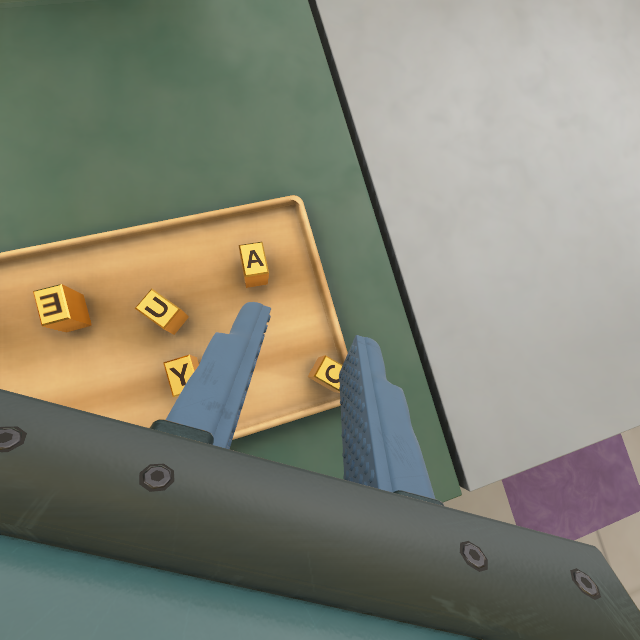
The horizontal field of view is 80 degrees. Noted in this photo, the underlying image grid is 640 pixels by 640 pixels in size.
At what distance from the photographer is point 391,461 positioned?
0.301 feet

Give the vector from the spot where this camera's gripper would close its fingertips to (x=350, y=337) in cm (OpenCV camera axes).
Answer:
(2.4, 0.2, 8.5)

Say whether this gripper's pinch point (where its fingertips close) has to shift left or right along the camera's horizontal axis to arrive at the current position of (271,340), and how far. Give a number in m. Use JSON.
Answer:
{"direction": "left", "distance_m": 0.023}

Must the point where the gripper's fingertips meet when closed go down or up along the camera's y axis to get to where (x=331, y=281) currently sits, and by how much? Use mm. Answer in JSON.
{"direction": "up", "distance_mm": 33}

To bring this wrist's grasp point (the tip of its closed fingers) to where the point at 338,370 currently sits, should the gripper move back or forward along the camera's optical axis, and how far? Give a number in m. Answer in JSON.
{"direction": "forward", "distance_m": 0.050}

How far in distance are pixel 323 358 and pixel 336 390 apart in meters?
0.019

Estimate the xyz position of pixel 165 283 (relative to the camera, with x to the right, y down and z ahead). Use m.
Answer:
(-0.089, -0.021, 0.221)

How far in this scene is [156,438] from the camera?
60 mm

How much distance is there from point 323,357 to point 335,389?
0.018 metres

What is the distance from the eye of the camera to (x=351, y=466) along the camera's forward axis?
0.344ft

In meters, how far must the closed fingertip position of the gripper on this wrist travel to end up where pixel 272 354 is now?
0.076

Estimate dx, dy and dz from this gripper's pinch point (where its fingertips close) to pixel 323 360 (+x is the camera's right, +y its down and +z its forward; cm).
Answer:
(0.7, 1.3, 5.0)

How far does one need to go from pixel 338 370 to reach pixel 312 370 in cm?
2.1

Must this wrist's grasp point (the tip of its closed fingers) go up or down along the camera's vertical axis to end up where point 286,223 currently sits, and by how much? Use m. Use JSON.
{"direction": "up", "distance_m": 0.069}

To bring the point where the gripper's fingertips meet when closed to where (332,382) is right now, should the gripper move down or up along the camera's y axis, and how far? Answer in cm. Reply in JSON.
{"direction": "down", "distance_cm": 2.4}

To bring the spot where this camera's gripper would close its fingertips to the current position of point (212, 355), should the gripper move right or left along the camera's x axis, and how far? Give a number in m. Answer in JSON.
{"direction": "left", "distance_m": 0.024}

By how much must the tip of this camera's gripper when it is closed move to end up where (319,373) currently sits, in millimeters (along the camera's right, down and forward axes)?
(5, 20, 48)

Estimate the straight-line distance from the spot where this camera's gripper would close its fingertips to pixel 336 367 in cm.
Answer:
5.5

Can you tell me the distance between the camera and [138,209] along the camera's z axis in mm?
228

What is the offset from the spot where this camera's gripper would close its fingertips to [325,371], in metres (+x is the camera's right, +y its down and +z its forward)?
(0.008, 0.019, 0.049)
